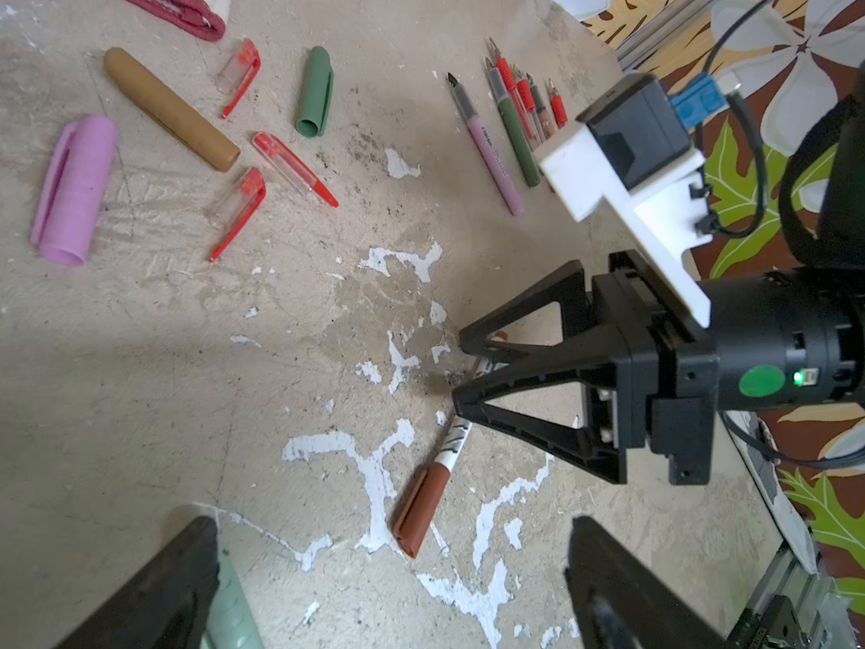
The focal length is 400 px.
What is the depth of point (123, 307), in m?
0.151
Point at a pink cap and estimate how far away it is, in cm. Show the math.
Position in the image: (75, 183)
Endpoints: (54, 261), (94, 115)
Apparent size = sqrt((94 - 54)**2 + (261 - 115)**2) = 151 px
Physical size ~ 5.7 cm
Depth = focal length * physical size / apparent size = 400 * 5.7 / 151 = 15.1 cm
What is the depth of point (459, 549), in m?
0.207
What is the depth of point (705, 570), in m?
0.351
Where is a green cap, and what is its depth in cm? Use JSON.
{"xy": [319, 73], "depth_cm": 23.2}
